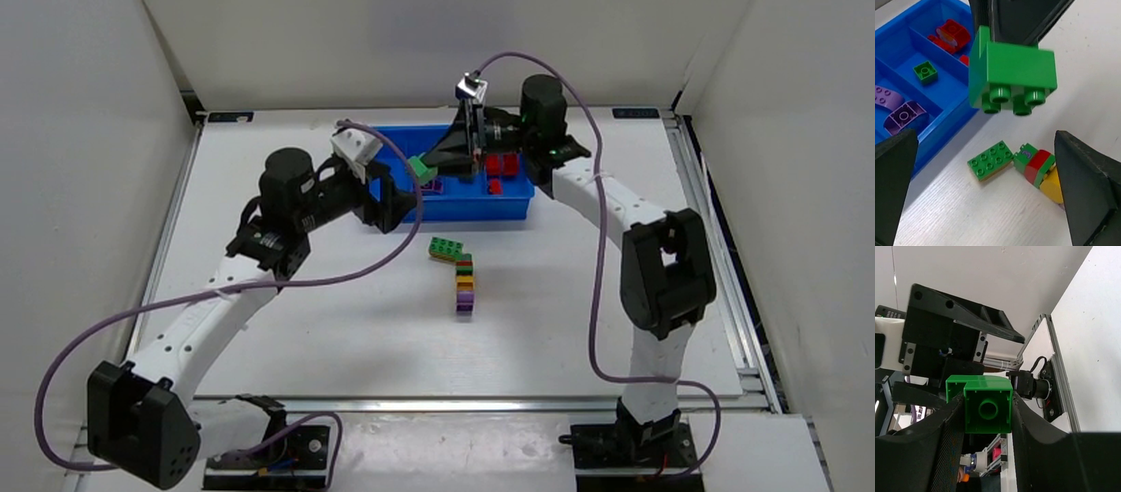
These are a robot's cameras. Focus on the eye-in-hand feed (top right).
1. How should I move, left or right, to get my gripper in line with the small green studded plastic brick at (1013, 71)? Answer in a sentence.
Relative to my fingers, the small green studded plastic brick at (1013, 71) is on my right.
